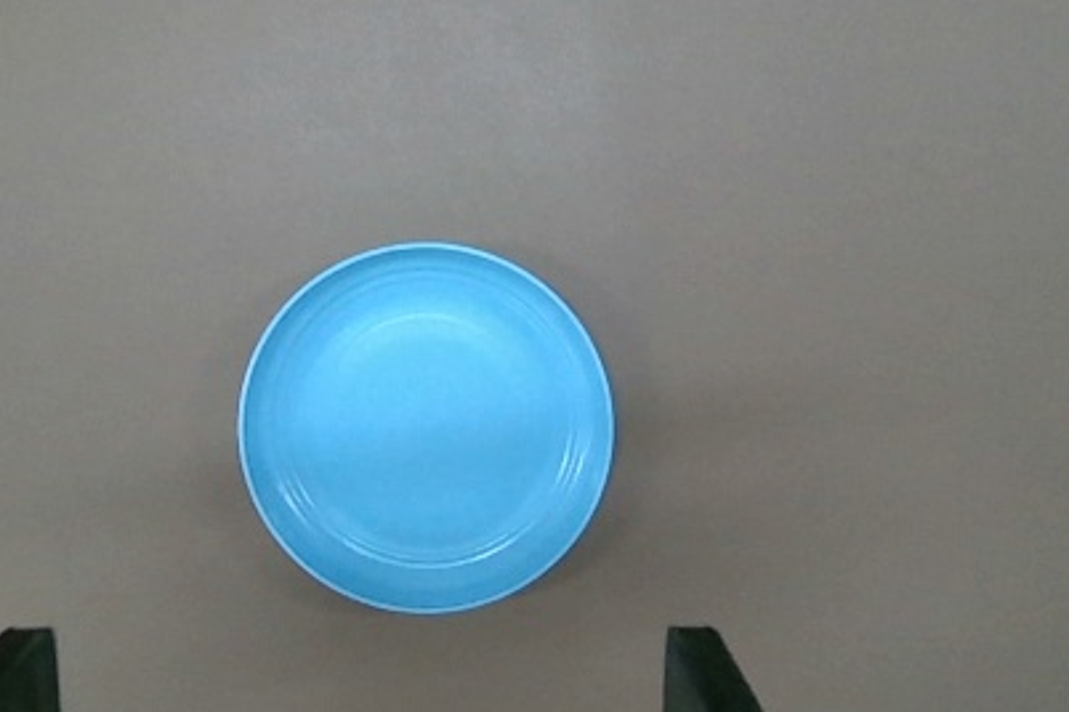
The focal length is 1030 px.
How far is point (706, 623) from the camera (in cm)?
56.5
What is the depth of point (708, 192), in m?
0.557
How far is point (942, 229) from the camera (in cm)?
55.5
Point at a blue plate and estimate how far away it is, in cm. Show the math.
Pixel: (424, 421)
Opposite edges: (240, 429), (612, 429)
Apparent size = 612 - 240 = 372 px
Real size ~ 19.8 cm
Depth = focal length * real size / apparent size = 1030 * 19.8 / 372 = 54.8 cm
